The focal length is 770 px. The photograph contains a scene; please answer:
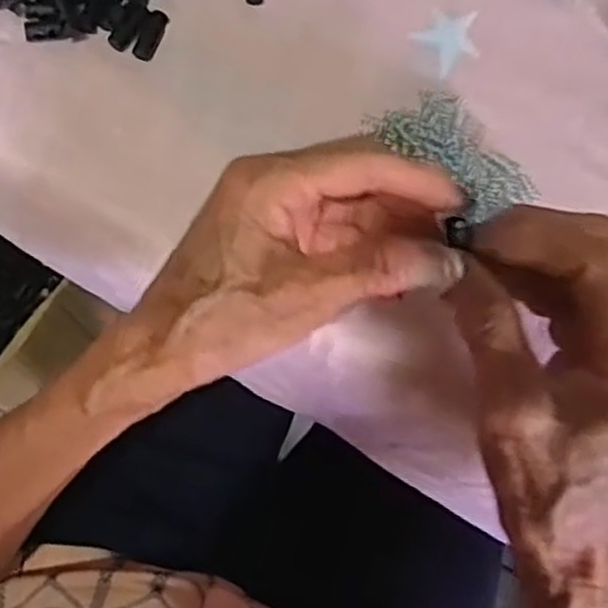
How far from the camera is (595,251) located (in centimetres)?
27.0

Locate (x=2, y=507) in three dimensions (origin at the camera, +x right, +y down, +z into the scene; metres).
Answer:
(-0.127, 0.084, 0.314)

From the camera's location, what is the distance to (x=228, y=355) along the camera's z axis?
27.5 centimetres

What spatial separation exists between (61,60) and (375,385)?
0.21 meters

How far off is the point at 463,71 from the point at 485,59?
0.01m

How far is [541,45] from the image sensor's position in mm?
395

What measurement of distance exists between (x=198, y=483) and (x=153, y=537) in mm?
40

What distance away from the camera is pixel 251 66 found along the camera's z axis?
361 millimetres

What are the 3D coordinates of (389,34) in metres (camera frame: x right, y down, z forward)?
(0.041, -0.135, 0.380)

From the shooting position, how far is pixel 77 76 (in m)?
0.35

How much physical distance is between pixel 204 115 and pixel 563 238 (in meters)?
0.17

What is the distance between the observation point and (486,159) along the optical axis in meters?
0.38

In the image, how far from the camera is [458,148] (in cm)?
37.5

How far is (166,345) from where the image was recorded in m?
0.27

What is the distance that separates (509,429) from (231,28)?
0.726ft

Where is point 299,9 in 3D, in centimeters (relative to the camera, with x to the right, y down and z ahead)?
(-0.4, -14.7, 37.2)

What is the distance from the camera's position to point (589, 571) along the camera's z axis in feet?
0.97
